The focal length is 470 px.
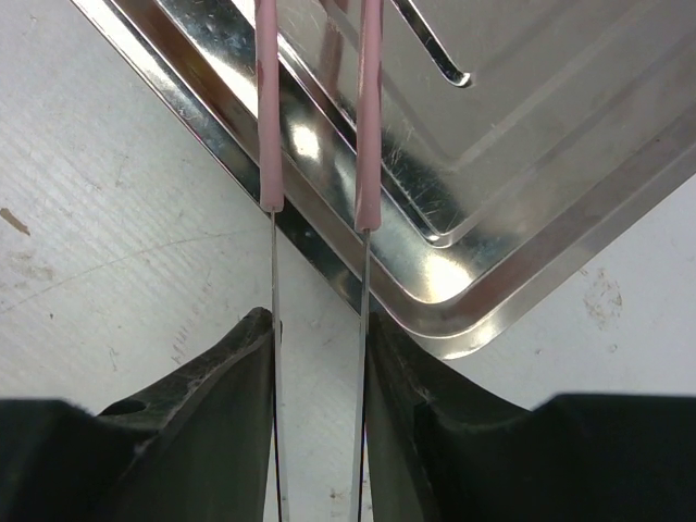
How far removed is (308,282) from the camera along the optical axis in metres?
0.192

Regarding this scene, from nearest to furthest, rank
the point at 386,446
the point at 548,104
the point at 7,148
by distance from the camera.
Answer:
the point at 386,446, the point at 7,148, the point at 548,104

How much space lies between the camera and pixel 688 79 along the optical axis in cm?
19.8

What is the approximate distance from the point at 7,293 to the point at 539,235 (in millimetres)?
214

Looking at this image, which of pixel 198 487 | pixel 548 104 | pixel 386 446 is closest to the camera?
pixel 198 487

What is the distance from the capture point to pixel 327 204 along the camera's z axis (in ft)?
0.603

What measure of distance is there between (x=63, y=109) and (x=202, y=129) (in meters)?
0.048

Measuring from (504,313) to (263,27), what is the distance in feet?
0.480

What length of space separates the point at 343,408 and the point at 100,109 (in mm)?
155

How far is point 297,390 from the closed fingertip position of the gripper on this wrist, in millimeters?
69

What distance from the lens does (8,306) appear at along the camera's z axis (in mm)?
173

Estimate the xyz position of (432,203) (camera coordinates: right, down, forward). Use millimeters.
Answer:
(34, -23, 193)

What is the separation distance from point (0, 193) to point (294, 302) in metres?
0.115

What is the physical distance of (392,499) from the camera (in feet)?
0.226

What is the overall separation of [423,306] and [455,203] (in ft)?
0.147

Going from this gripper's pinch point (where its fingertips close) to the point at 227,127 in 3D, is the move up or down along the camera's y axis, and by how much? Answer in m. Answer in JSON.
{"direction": "up", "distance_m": 0.066}

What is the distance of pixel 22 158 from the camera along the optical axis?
160 mm

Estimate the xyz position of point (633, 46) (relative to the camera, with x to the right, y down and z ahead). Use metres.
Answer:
(0.113, -0.085, 0.190)

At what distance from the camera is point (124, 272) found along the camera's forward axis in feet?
0.583

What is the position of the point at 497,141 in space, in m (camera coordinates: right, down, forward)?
(0.060, -0.048, 0.191)

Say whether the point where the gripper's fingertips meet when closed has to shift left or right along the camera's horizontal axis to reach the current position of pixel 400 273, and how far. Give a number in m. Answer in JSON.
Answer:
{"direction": "right", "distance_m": 0.031}

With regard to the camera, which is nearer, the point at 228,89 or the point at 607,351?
the point at 228,89

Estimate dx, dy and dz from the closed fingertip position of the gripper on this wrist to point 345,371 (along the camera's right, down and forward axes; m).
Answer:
(0.008, 0.030, 0.058)

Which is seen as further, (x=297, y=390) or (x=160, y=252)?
(x=297, y=390)

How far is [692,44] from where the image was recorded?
194 millimetres

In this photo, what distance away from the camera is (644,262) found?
0.721ft

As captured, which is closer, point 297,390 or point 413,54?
point 413,54
